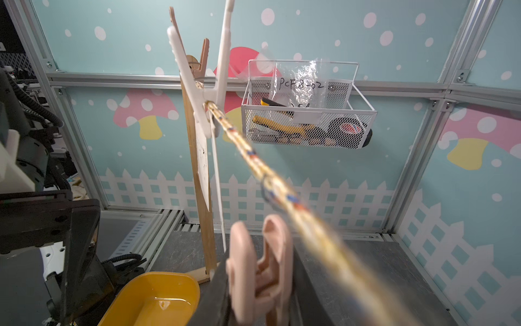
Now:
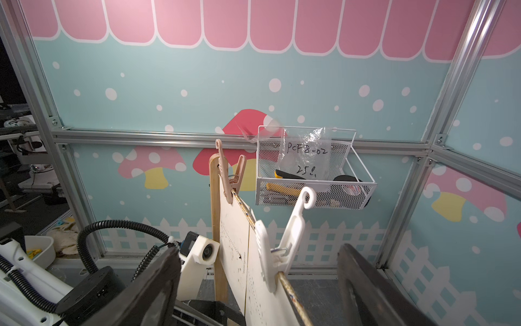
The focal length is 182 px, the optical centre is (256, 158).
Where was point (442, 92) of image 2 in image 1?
[466, 18]
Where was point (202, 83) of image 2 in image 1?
[190, 17]
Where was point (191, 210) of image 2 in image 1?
[186, 164]
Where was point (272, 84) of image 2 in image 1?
[265, 16]
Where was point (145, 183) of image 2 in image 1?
[140, 133]
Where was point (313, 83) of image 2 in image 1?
[310, 13]
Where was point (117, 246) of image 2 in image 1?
[119, 199]
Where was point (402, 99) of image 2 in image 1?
[416, 30]
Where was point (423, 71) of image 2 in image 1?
out of view
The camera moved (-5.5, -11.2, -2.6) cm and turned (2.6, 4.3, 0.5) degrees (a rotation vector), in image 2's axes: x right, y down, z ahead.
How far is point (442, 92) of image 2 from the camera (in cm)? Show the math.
Same point in image 1: (466, 18)
Lens distortion: small, but non-square pixels can throw off triangulation
Depth ≈ 47.0 cm
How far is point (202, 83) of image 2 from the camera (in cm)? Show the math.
Same point in image 1: (190, 17)
Lens distortion: small, but non-square pixels can throw off triangulation
Depth ≈ 44.9 cm
